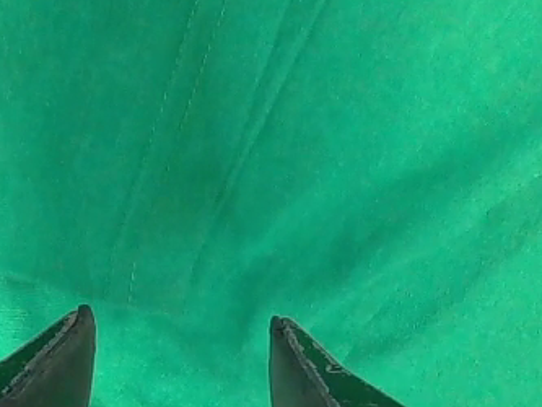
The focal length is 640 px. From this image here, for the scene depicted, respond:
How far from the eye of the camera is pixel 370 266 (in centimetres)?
18.2

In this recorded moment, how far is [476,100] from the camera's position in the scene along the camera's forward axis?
167 mm

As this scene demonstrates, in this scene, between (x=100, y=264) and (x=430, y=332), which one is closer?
(x=100, y=264)

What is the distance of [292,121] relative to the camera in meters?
0.157

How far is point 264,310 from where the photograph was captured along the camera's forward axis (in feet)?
0.590

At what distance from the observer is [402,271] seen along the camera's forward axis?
18.6 cm

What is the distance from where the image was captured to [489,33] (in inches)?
6.31

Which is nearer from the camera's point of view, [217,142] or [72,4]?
[72,4]

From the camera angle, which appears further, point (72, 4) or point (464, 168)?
point (464, 168)

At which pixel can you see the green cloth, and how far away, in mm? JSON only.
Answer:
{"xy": [339, 54], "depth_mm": 153}

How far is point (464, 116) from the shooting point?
16.9 cm

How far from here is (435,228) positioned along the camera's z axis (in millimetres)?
182

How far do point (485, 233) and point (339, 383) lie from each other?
102mm

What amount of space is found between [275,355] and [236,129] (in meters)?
0.054

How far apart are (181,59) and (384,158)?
0.059m

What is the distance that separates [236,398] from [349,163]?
3.09 inches

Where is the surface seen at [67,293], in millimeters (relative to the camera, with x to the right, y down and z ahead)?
(-52, 23, 159)

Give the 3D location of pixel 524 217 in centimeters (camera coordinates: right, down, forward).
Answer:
(7.2, 0.4, 18.9)
